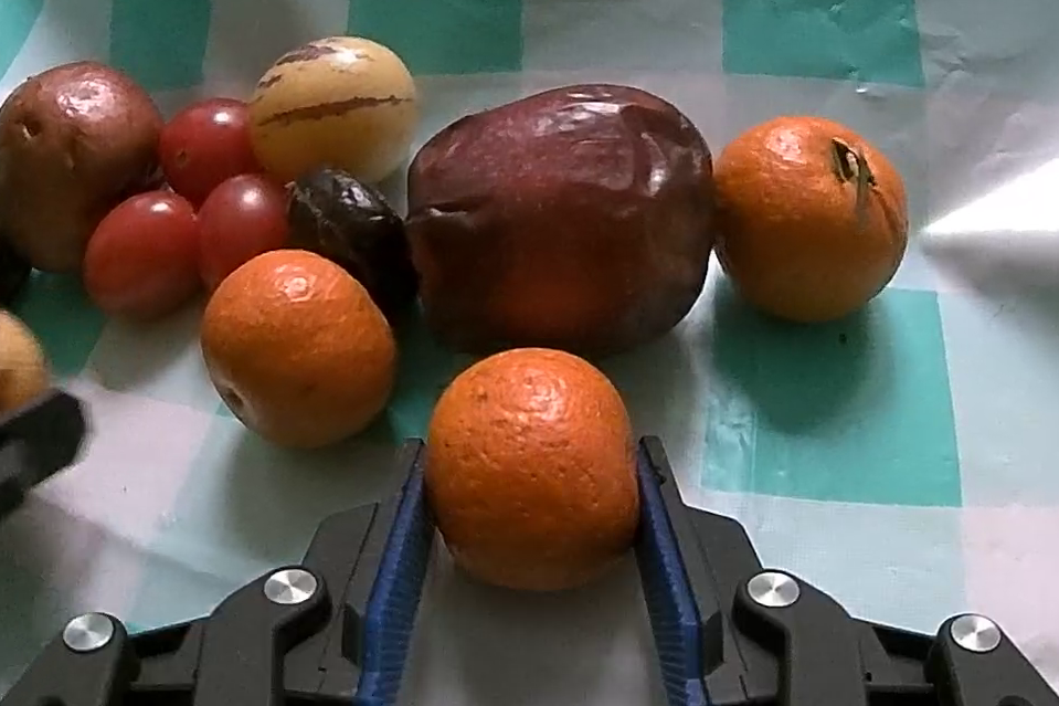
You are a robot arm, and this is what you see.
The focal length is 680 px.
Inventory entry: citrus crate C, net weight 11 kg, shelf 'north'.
- Would the small orange tangerine at 533,467 go between two walls 2.1 centimeters apart?
= no
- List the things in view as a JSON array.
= ["orange citrus fruits", "large dark-red fruit", "yellow fruit with dark streaks", "small red round fruits", "reddish-brown round fruit", "dark wrinkled fruit", "checked tablecloth", "gripper"]
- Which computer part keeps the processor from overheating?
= The heat sink and fan
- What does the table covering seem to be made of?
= It seems to be made of thin, shiny plastic or vinyl.
- Of the small orange tangerine at 533,467 and the dark brown date-like fruit at 351,230, which has the smaller depth?
= small orange tangerine
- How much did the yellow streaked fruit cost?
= I can't tell its price from a photo.
- Tell me which of the crinkled teal-and-white checked plastic cloth at 837,3 and the large wrinkled dark-red apple at 567,219 is more distant from the lens.
= crinkled teal-and-white checked plastic cloth
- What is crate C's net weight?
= Crate C's net weight is 11 kg.
